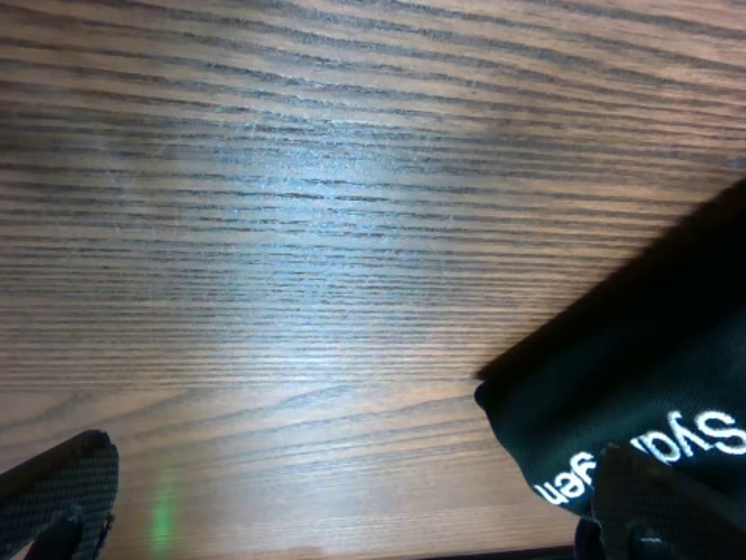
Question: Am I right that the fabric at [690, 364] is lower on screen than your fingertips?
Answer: No.

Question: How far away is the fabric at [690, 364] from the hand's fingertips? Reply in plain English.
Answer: The fabric at [690, 364] lies roughly 3.6 in from the fingertips.

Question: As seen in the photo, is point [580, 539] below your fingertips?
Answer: Yes.

